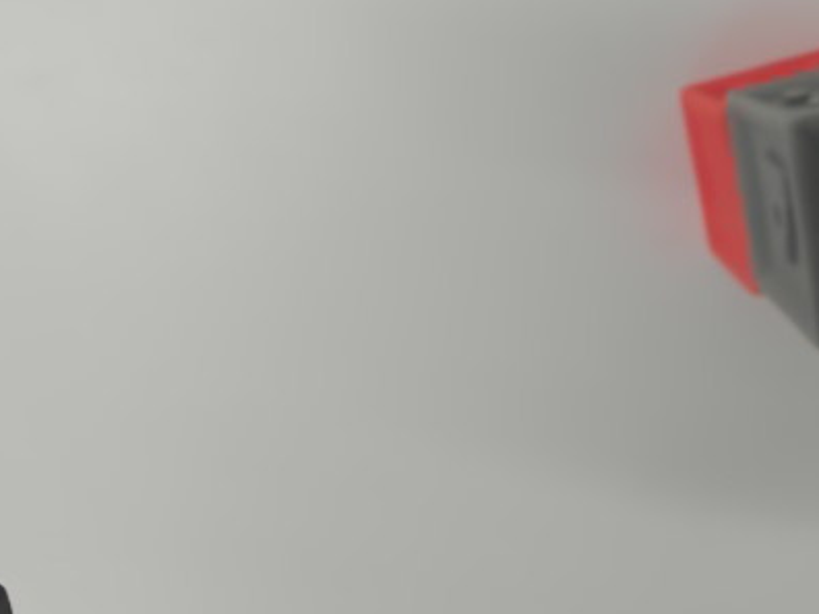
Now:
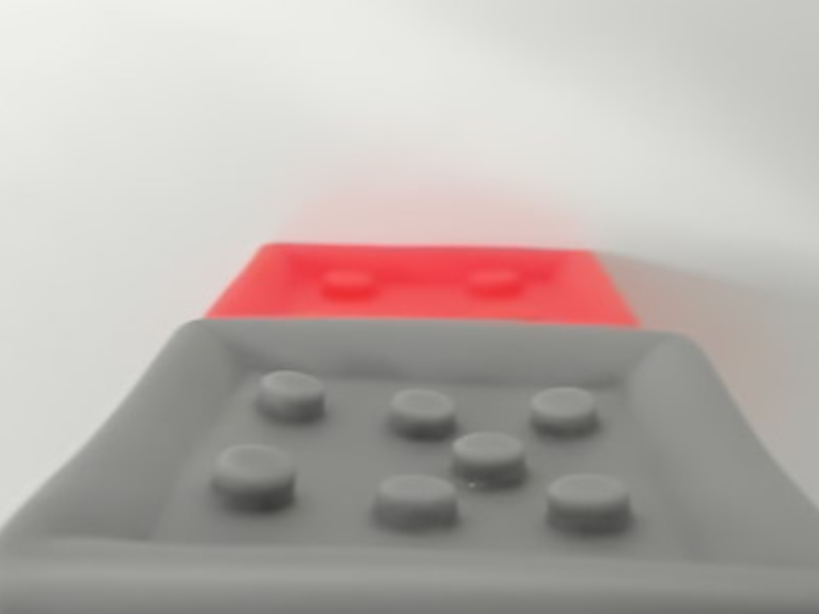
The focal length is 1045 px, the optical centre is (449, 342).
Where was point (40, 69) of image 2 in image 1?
[559, 31]
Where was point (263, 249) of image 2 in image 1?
[686, 89]
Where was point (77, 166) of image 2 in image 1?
[584, 75]
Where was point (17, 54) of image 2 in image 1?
[547, 27]
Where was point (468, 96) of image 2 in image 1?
out of view
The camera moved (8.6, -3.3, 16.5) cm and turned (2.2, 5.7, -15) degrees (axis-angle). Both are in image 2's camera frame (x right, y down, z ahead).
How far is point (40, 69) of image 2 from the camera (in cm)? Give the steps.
Match in image 1: (559, 31)
Lens distortion: small
Without the rotation = (559, 31) rotated by (-2.2, -5.7, 15) degrees = (525, 101)
Disparity in x = 525 - 40 = 485 px
Pixels from centre = 525 - 449 = 76 px
Depth = (focal length × move right - pixels from centre × move ahead) / disparity = (1045 × 8.6 - 76 × 16.5) / 485 = (8987 - 1254) / 485 = 7733 / 485 = 15.9 cm
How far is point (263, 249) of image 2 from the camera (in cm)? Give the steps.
Match in image 1: (686, 89)
Lens distortion: small
Without the rotation = (686, 89) rotated by (-2.2, -5.7, 15) degrees = (629, 190)
Disparity in x = 629 - 263 = 366 px
Pixels from centre = 629 - 449 = 180 px
Depth = (focal length × move right - pixels from centre × move ahead) / disparity = (1045 × 8.6 - 180 × 16.5) / 366 = (8987 - 2970) / 366 = 6017 / 366 = 16.4 cm
